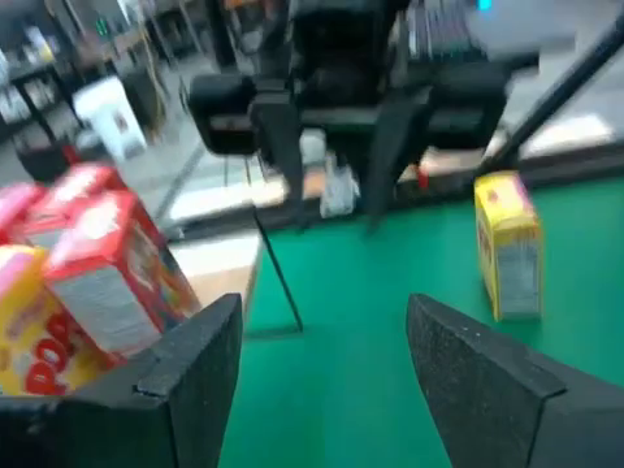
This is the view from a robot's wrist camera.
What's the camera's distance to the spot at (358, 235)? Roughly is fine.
It's roughly 61 cm from the lens.
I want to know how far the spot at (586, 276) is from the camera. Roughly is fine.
45 cm or so.
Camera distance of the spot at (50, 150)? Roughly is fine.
Estimated at 343 cm.
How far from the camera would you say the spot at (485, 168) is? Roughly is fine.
It's about 60 cm away.
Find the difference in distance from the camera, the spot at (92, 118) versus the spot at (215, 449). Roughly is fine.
It's 346 cm deeper.
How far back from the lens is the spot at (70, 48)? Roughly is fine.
The spot at (70, 48) sits about 368 cm away.
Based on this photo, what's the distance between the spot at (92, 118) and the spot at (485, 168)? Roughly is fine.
That's roughly 375 cm.
